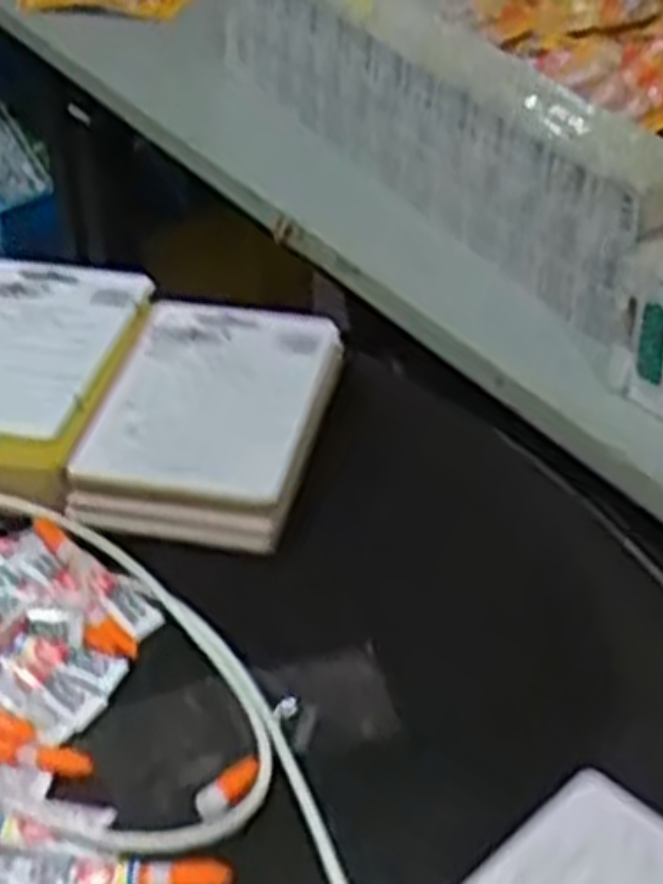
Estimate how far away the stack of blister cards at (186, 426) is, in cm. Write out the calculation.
Opposite edges: (243, 307), (158, 538)
Physical size ≈ 13.7 cm
Size in the image = √((243 − 158)² + (538 − 307)²) = 246 px
Focal length ≈ 1340 px
Distance = focal length × physical size ÷ size in the image = 1340 × 13.7 ÷ 246 = 74.6 cm
